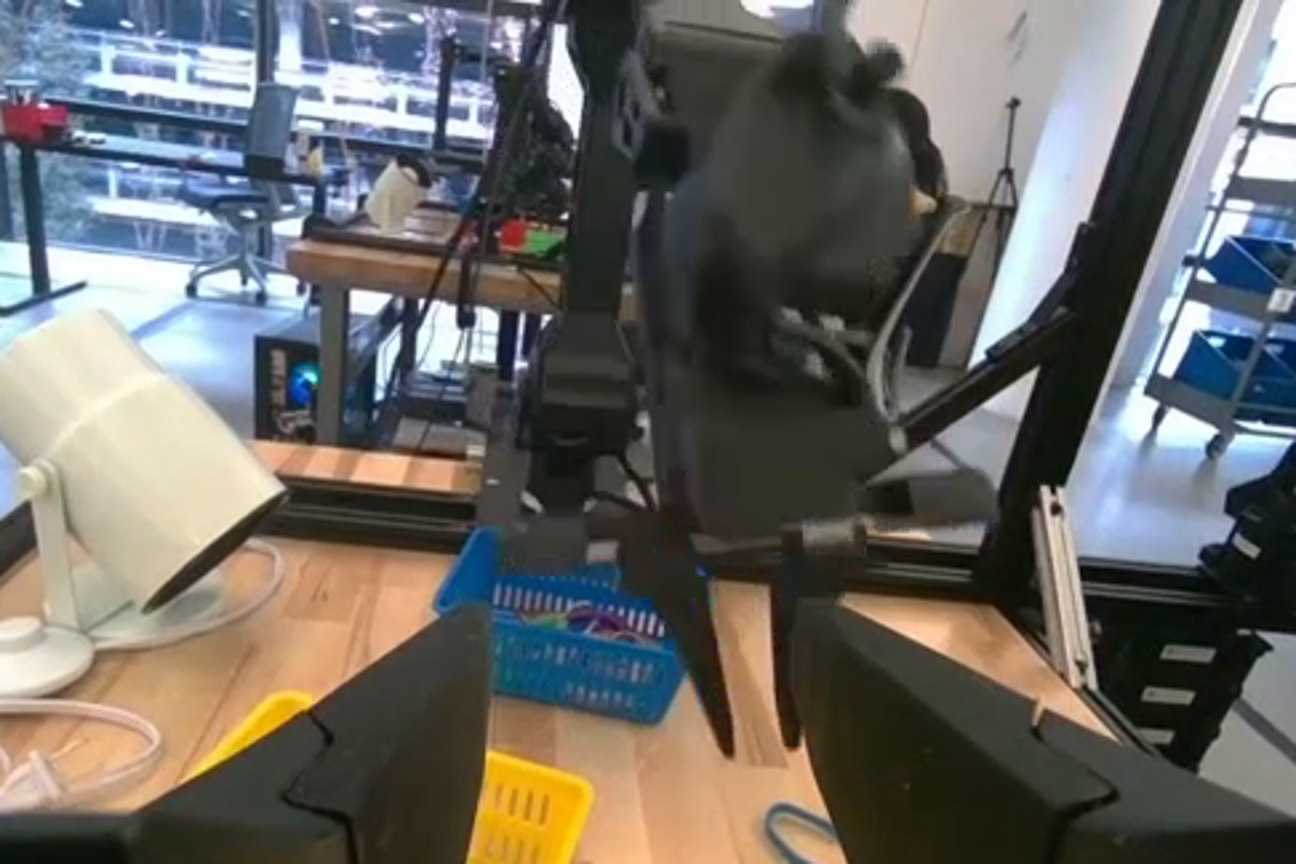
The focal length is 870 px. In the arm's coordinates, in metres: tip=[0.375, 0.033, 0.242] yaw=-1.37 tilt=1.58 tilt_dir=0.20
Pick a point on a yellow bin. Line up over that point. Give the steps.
Yellow bin: pixel (534, 798)
Spot straight below the gripper: below the image
Gap right in the image ~ -0.007 m
Gap up in the image ~ 0.206 m
Image right, in the arm's axes = (cos(yaw), sin(yaw)) = (cos(-1.37), sin(-1.37)) = (0.199, -0.980)
Image up, in the arm's axes = (-sin(yaw), cos(yaw)) = (0.980, 0.199)
Move = gap right * image right + gap up * image up = -0.007 * (0.199, -0.980) + 0.206 * (0.980, 0.199) = (0.200, 0.048) m
Goal = tip + move = (0.375, 0.033) + (0.200, 0.048) = (0.575, 0.081) m
Distance to move = sqrt(0.200**2 + 0.048**2) = 0.206 m
Lined up before the move (within 0.02 m)? 0.206 >= 0.02, so no
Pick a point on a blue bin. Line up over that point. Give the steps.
Blue bin: pixel (612, 678)
Spot straight below the gripper: below the image
Gap right in the image ~ 0.033 m
Gap up in the image ~ 0.327 m
Image right, in the arm's axes = (cos(yaw), sin(yaw)) = (cos(-1.37), sin(-1.37)) = (0.199, -0.980)
Image up, in the arm's axes = (-sin(yaw), cos(yaw)) = (0.980, 0.199)
Move = gap right * image right + gap up * image up = 0.033 * (0.199, -0.980) + 0.327 * (0.980, 0.199) = (0.327, 0.033) m
Goal = tip + move = (0.375, 0.033) + (0.327, 0.033) = (0.702, 0.066) m
Distance to move = sqrt(0.327**2 + 0.033**2) = 0.329 m
Lined up before the move (within 0.02 m)? 0.329 >= 0.02, so no
